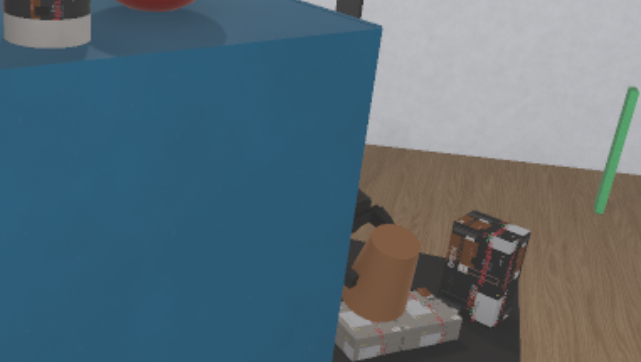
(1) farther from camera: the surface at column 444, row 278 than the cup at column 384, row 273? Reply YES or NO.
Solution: YES
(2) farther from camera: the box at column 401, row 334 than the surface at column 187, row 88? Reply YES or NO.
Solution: YES
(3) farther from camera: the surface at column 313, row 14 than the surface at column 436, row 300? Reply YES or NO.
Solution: NO
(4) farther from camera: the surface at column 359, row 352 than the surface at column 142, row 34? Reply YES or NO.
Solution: YES
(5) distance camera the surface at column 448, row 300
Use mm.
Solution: Around 1330 millimeters
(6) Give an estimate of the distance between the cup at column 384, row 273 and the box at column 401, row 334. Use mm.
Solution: Around 455 millimeters
